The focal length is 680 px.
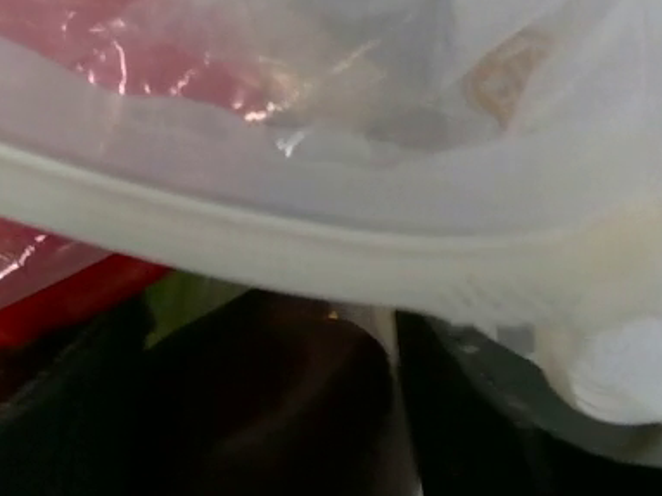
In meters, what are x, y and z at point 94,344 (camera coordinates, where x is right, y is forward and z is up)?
(-0.037, 0.105, -0.015)

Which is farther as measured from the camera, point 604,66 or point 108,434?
point 604,66

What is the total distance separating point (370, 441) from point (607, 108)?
0.09 m

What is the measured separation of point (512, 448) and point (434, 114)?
10.1cm

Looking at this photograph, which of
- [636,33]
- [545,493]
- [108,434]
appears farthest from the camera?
[636,33]

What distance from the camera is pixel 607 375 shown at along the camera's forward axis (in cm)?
16.1

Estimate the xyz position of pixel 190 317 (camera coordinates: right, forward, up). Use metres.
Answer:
(-0.029, 0.140, -0.014)

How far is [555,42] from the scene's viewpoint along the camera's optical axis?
0.502ft

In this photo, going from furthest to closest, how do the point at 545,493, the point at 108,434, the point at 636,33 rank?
the point at 636,33 → the point at 108,434 → the point at 545,493

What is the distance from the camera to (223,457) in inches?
4.86

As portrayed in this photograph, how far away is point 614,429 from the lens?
0.08 m

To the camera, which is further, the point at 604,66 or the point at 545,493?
the point at 604,66

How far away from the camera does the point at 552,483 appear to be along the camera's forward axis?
2.63 inches

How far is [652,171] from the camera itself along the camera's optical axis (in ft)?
0.49

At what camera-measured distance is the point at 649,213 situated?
0.500ft

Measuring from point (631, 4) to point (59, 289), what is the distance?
13.0 centimetres

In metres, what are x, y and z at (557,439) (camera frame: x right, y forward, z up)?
(0.023, 0.072, -0.019)

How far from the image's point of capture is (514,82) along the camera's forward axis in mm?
157

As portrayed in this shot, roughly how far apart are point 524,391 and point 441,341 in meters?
0.02

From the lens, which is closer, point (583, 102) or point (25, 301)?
point (25, 301)

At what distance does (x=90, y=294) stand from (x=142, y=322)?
0.81 inches

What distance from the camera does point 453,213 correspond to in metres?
0.16

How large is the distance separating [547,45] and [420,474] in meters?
0.10
